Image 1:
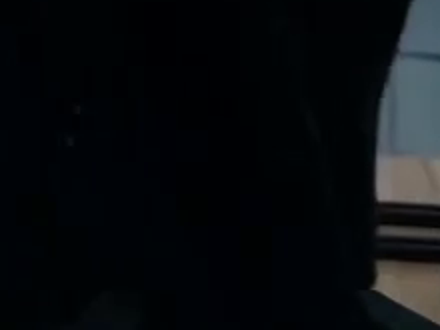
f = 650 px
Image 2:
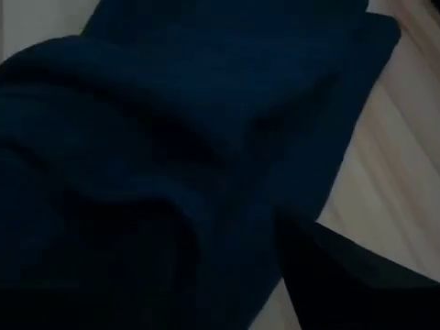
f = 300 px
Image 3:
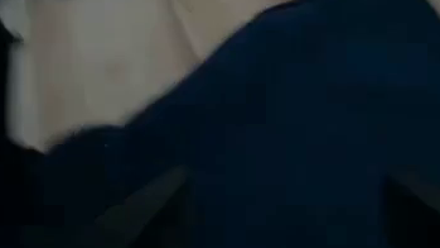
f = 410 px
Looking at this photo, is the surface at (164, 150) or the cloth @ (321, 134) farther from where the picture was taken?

The surface at (164, 150)

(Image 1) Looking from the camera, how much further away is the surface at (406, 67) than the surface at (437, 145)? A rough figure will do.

42cm

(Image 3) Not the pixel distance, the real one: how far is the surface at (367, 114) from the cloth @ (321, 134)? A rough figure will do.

3cm

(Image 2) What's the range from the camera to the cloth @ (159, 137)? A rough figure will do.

13cm

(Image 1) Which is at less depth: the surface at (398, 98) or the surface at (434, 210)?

The surface at (434, 210)

